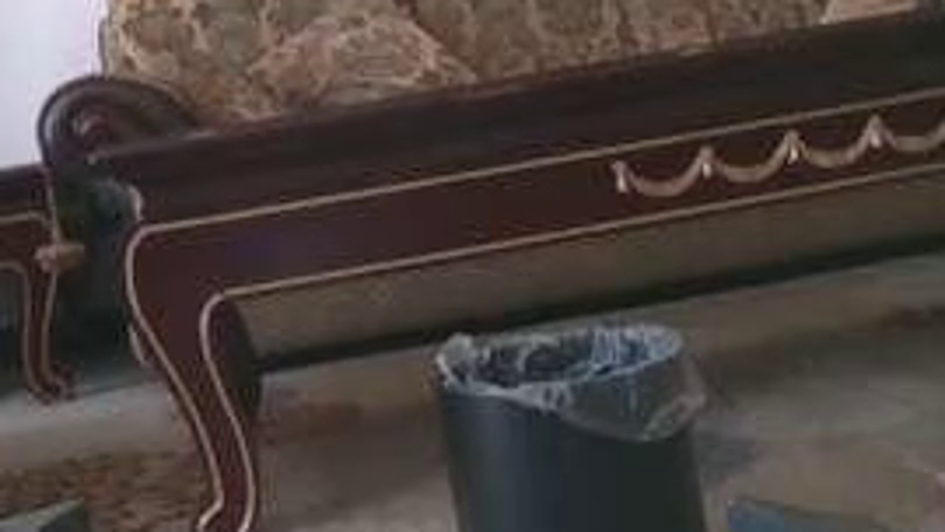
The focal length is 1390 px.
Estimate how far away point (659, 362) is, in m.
1.130
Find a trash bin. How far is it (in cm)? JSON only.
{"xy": [565, 421], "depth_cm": 111.1}
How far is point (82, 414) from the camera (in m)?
2.743
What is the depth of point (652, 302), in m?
2.910
